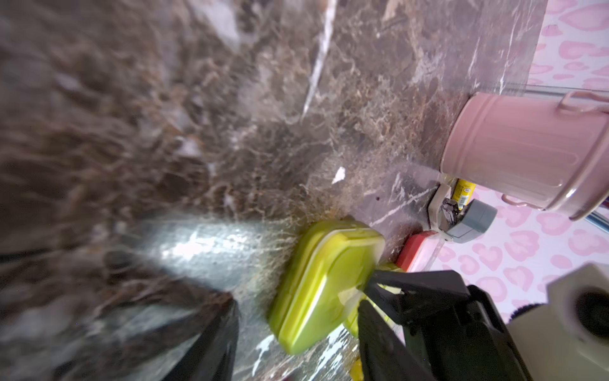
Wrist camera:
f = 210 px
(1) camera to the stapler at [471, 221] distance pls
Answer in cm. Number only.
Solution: 26.3
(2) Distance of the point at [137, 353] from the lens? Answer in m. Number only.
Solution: 0.072
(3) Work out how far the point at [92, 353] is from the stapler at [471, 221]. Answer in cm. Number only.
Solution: 34.1
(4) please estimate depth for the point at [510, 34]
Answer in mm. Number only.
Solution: 240
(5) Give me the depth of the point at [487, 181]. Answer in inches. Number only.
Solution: 8.8
